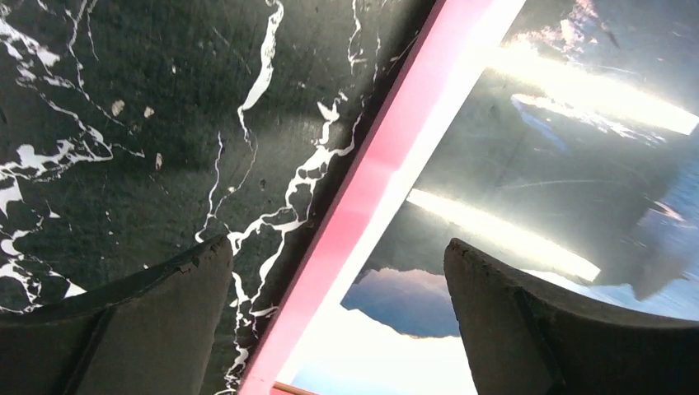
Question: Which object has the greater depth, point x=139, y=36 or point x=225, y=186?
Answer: point x=225, y=186

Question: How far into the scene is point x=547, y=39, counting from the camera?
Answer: 18.1cm

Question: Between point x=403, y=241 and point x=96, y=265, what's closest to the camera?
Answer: point x=96, y=265

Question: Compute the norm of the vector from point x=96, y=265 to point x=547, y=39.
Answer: 26.6cm

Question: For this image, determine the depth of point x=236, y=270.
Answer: 21.9cm

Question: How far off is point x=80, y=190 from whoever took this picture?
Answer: 16.6cm

